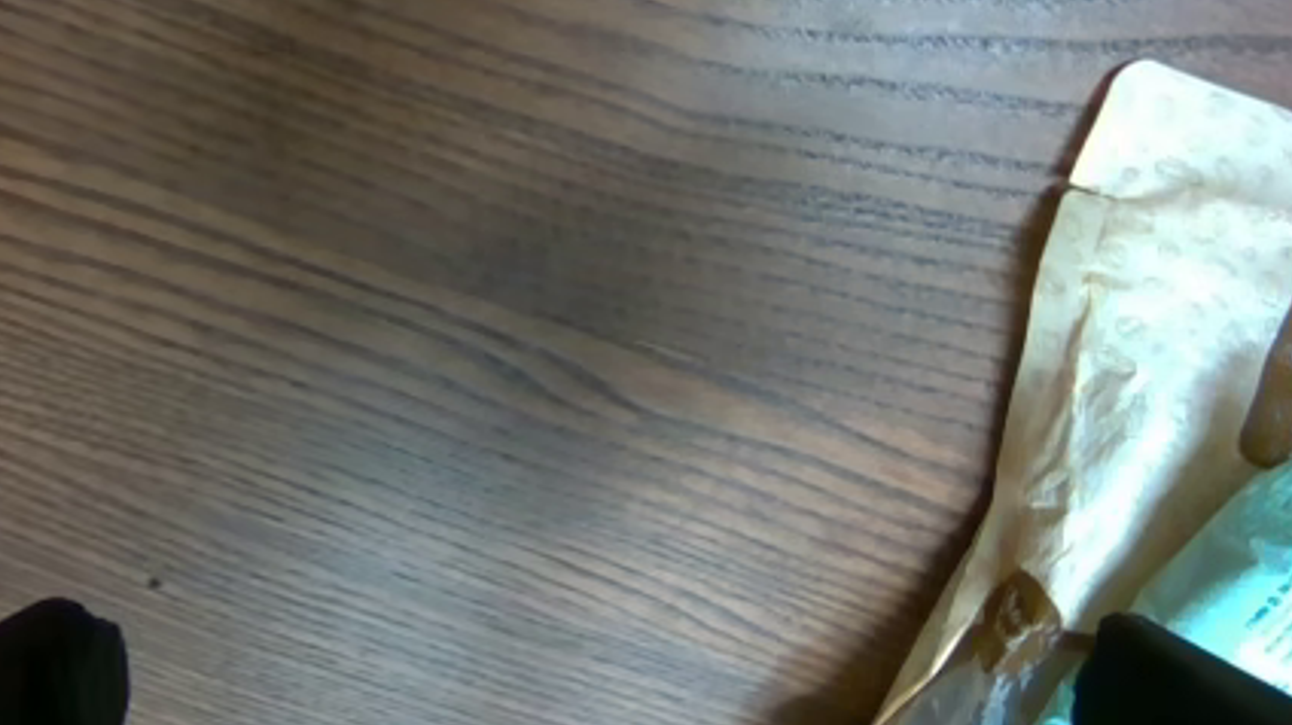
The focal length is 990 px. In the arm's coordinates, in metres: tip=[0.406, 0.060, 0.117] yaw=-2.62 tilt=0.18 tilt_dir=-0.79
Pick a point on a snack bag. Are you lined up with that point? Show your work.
Snack bag: pixel (1290, 290)
Where the gripper would land: (608, 309)
Error right in the image ~ 0.132 m
Error up in the image ~ 0.012 m
Image right, in the arm's axes = (cos(yaw), sin(yaw)) = (cos(-2.62), sin(-2.62)) = (-0.867, -0.498)
Image up, in the arm's axes = (-sin(yaw), cos(yaw)) = (0.498, -0.867)
Move = error right * image right + error up * image up = 0.132 * (-0.867, -0.498) + 0.012 * (0.498, -0.867) = (-0.108, -0.076) m
Target = tip + move = (0.406, 0.060) + (-0.108, -0.076) = (0.298, -0.016) m
Length of the move = sqrt((-0.108)**2 + (-0.076)**2) = 0.132 m
Lined up (within 0.02 m)? 0.132 >= 0.02, so no
